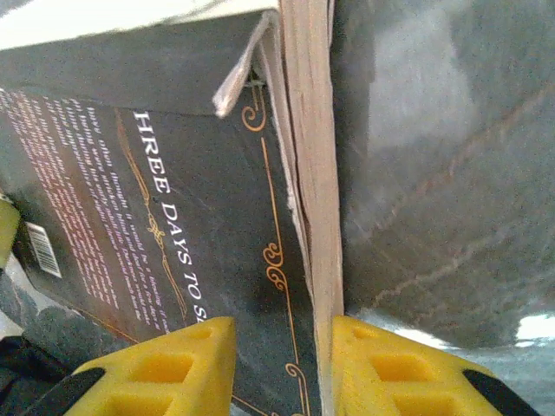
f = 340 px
- How far into the scene is the book at x=173, y=173, counting from the camera?
- 0.109m from the camera.
- How far into the scene is pixel x=304, y=213, counting from the camera?
- 0.084m from the camera.
- How far into the scene is pixel x=464, y=81, counting from the camera?
- 0.065m from the camera.
- How far into the scene is pixel x=213, y=302, counting from the camera?
- 0.126m from the camera.
- How far into the scene is pixel x=250, y=222, counting from the camera?
- 0.099m from the camera.
- How far into the scene is pixel x=140, y=289, counting from the camera?
- 0.155m from the camera.
- how far apart the book at x=173, y=173 and pixel x=464, y=81
- Around 0.084m, point to point.
- What is the true 3D distance from pixel x=304, y=213 to pixel x=132, y=128?
- Around 0.066m, point to point.
